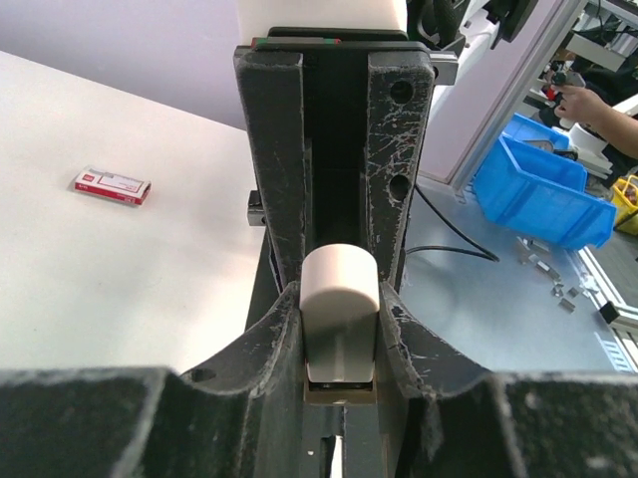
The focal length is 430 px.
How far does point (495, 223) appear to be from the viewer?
769 millimetres

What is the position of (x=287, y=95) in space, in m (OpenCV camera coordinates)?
(-0.010, -0.046, 0.138)

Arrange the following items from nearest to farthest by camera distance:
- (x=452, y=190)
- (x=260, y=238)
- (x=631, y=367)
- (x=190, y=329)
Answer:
(x=190, y=329) → (x=260, y=238) → (x=631, y=367) → (x=452, y=190)

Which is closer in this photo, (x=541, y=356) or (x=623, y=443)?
(x=623, y=443)

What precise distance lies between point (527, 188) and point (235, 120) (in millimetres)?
512

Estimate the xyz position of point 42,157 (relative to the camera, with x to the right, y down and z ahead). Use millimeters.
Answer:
(-315, -93, 509)

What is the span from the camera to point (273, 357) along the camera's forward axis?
0.084 metres

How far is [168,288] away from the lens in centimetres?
43.0

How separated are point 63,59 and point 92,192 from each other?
1.125 feet

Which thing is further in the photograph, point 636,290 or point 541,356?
point 636,290

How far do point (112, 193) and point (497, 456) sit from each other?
20.42 inches

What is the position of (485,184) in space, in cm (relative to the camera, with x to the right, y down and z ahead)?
(31.4, -10.2, 79.0)

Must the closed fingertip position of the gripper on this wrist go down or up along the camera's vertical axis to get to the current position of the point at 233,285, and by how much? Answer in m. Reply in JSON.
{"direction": "down", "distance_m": 0.030}

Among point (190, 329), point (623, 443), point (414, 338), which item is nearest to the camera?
point (623, 443)

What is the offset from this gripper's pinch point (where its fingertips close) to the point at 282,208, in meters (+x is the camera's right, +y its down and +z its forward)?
(-0.021, -0.029, 0.007)

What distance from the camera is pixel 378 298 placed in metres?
0.124

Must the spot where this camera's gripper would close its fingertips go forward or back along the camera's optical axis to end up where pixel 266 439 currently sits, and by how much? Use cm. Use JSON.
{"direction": "back", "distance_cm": 8.4}

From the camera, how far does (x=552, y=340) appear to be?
0.570 metres

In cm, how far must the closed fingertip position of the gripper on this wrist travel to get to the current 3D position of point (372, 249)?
2.2

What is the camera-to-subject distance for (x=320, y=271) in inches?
4.52

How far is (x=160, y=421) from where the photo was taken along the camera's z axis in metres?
0.037

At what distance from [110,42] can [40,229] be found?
1.278 feet

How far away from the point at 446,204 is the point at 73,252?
1.887 ft

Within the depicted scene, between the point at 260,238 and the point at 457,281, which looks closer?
the point at 260,238

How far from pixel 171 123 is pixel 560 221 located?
675mm

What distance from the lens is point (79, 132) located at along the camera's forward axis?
1.857ft

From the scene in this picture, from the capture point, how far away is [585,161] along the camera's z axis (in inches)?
51.66
